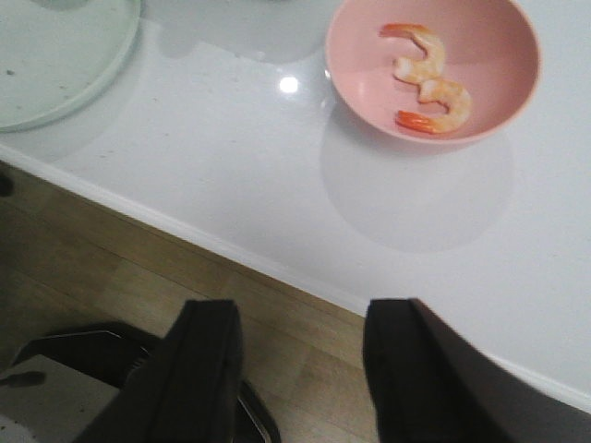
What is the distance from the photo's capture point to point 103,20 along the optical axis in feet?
1.16

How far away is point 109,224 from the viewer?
1100 millimetres

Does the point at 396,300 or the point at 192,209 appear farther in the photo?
the point at 192,209

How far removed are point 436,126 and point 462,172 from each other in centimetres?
3.7

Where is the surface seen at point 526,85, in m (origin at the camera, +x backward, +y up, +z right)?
(-0.283, 0.077, 0.144)

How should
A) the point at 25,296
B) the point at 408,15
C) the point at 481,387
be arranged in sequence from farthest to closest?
the point at 25,296 > the point at 408,15 > the point at 481,387

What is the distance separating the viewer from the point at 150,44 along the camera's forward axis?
352 millimetres

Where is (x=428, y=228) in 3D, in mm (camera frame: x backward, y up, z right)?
(-308, -12, 91)

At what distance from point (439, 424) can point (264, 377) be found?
993mm

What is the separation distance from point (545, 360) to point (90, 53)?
0.38m

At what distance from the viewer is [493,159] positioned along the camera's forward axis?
0.32m

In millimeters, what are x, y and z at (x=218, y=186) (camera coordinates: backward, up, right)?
(-316, 17, -52)

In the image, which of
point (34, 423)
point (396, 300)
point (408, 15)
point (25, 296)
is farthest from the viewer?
point (25, 296)

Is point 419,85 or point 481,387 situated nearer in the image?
point 481,387

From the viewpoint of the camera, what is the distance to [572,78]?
346mm

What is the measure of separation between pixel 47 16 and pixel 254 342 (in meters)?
0.81

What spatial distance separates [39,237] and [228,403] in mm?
1157

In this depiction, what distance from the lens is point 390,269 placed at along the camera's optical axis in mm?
298

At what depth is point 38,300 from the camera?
1.04 meters

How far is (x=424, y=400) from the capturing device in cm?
7.7

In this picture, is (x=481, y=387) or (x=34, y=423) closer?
(x=481, y=387)

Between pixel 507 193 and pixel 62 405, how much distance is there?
69.7 centimetres

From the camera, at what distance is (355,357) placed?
3.351 feet
